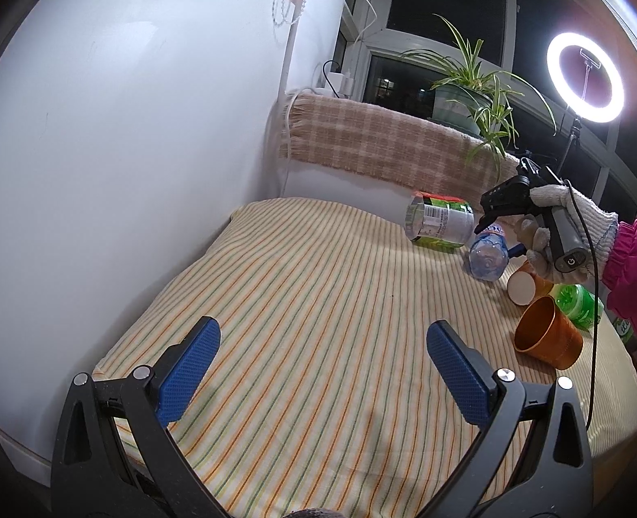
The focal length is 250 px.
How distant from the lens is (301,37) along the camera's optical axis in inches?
14.14

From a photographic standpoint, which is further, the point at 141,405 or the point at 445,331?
the point at 445,331

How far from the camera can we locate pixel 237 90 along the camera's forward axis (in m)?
0.290

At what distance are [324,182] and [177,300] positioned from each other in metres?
0.361

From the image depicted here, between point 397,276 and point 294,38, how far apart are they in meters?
0.464

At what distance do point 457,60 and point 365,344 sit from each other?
4.094ft

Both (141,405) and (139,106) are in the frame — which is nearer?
(141,405)

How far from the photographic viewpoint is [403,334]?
0.713ft

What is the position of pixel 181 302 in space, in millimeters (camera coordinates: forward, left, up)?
(198, 122, -40)

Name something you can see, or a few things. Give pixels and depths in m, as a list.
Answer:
- white wall (117,155): 0.157 m
- plaid blanket (381,143): 0.403 m

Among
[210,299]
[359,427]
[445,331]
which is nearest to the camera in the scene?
[445,331]

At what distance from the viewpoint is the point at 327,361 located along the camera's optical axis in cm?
18.4

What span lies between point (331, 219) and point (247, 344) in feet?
0.858

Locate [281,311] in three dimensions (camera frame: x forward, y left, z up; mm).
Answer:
(218, 33, -47)

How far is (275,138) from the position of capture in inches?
17.36

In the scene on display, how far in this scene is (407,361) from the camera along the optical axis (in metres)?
0.193

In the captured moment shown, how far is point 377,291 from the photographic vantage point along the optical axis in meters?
0.264

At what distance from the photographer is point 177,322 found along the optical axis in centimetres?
18.0
